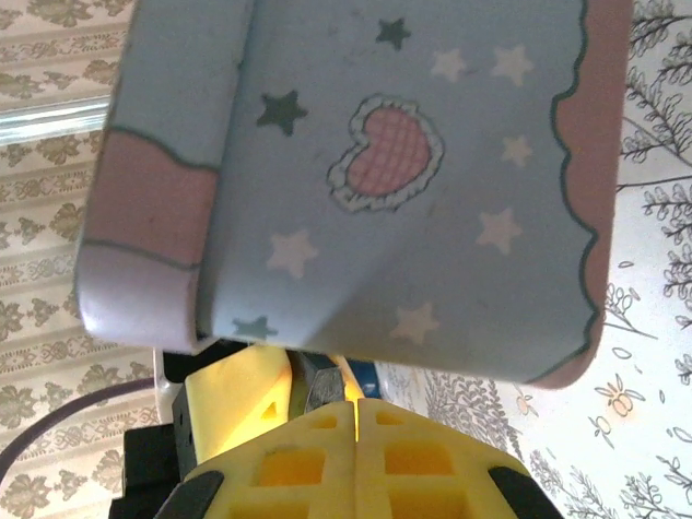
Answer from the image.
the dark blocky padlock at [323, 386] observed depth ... 11.8 cm
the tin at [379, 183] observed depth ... 6.3 cm
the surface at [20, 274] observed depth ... 71.8 cm
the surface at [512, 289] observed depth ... 6.3 cm
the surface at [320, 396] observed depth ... 11.8 cm
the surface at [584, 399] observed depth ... 14.3 cm
